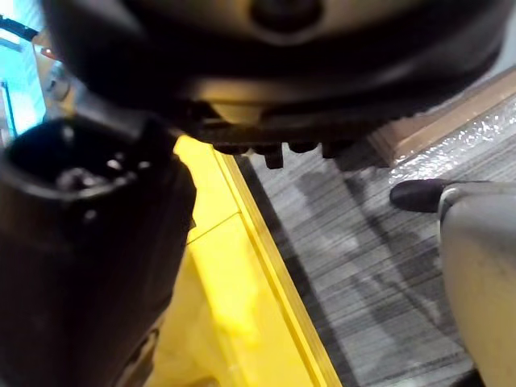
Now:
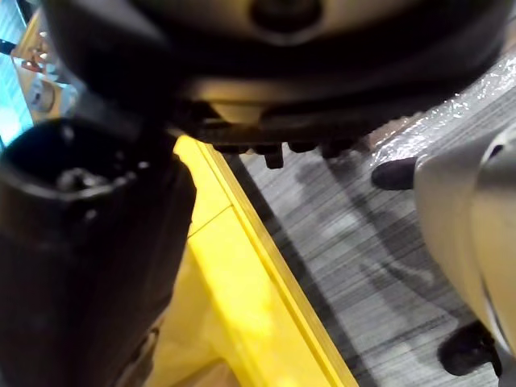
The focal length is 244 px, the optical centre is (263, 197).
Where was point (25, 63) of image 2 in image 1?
[44, 50]
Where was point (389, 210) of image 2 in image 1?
[406, 232]
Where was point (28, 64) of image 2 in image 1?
[48, 51]
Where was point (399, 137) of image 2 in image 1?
[422, 156]
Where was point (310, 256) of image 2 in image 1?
[316, 274]
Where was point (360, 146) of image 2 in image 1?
[380, 162]
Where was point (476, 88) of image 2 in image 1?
[508, 111]
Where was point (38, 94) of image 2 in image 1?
[53, 82]
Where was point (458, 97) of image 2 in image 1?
[489, 120]
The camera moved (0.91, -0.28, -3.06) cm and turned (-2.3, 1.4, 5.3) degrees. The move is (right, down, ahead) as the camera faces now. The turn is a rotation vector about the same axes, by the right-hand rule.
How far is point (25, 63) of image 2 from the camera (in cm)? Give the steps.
In image 1: (44, 50)
Lens distortion: too large to triangulate
Depth ≈ 72.3 cm
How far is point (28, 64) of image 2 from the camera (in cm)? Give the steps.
In image 1: (48, 51)
Lens distortion: too large to triangulate
Depth ≈ 71.7 cm
